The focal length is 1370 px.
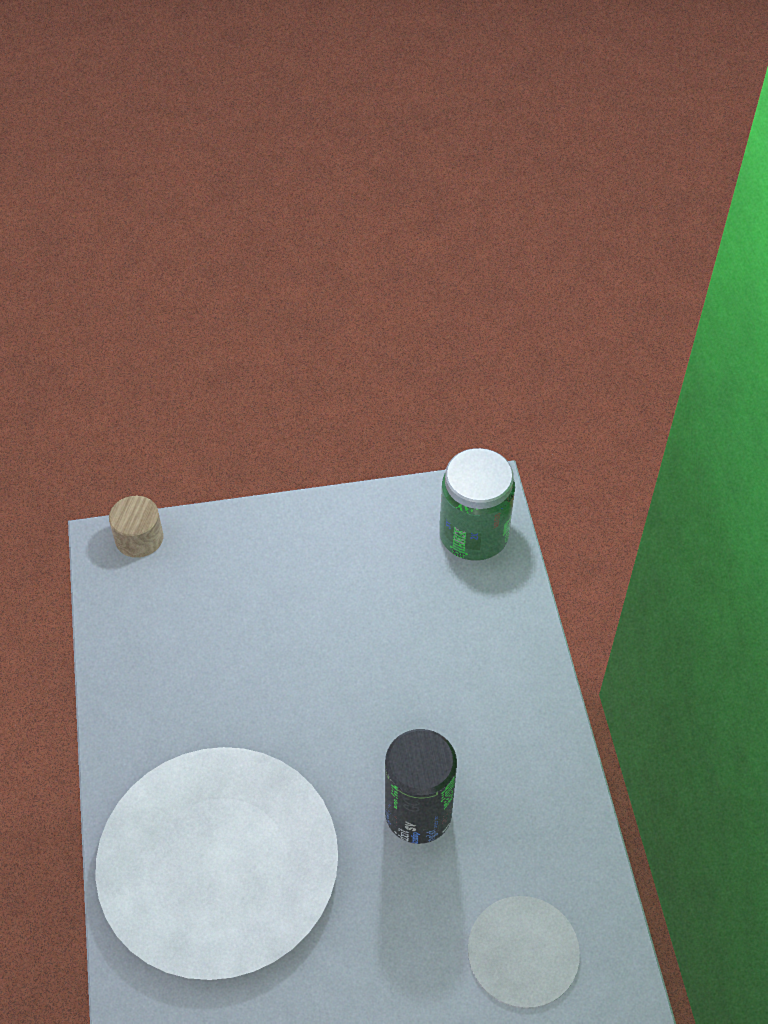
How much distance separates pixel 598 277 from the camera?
2.714 m

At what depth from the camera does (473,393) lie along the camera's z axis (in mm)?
2538

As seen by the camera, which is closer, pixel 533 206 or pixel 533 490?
pixel 533 490

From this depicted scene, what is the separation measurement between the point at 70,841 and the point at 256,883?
31.94 inches

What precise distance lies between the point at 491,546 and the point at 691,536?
26.4cm

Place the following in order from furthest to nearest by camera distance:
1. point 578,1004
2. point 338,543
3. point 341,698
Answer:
point 338,543 → point 341,698 → point 578,1004

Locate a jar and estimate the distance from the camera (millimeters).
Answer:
(476, 504), 1441 millimeters

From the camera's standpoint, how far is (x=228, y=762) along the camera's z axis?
53.92 inches

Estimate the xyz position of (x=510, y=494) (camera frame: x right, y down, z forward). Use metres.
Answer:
(0.135, -0.019, 1.462)

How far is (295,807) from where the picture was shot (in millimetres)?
1344

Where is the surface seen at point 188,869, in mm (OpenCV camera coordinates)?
(-188, 343, 1315)

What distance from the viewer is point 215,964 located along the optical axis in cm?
125.2

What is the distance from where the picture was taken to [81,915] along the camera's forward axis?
1966 millimetres

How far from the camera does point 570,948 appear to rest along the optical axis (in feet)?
4.171

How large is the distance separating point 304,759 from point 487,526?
31.4 centimetres

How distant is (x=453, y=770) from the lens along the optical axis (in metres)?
1.250

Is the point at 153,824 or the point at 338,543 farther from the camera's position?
the point at 338,543

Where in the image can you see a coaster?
[523, 952]

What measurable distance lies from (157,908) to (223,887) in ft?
0.210
